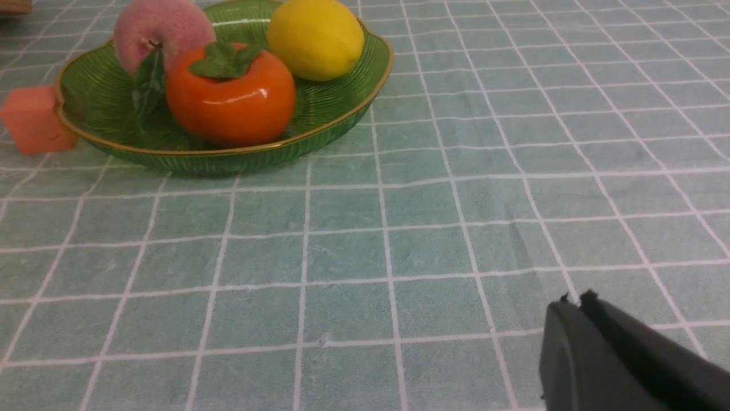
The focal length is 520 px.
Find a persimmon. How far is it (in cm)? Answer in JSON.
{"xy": [229, 83], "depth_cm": 34.1}
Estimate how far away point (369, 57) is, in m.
0.43
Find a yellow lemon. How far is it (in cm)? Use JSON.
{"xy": [315, 37], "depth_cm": 40.3}
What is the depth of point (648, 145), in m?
0.37
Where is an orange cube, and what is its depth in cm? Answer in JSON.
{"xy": [39, 133], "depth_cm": 37.1}
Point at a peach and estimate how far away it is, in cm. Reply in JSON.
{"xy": [168, 24], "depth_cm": 39.4}
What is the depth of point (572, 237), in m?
0.30
